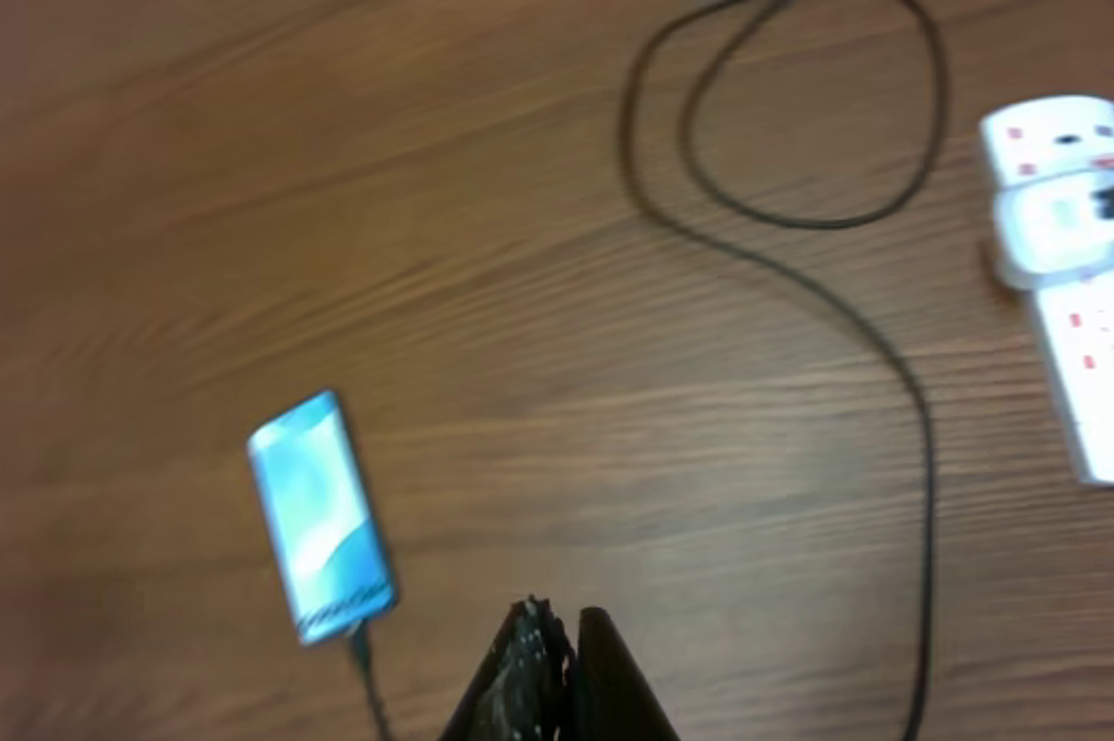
Query: To slide the phone toward the white adapter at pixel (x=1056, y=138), which way do I push it, left or right, from the camera's view?
Result: Right
Query: If a robot mixed up left and right and fetched what it thought was the left one of the white adapter and the phone in this image, which would it bring, the white adapter or the phone?
Result: The white adapter
Query: To drag a selection box from the center of the phone to the center of the white adapter in top-origin pixel coordinates, would the y displacement be negative or positive?
Result: Negative
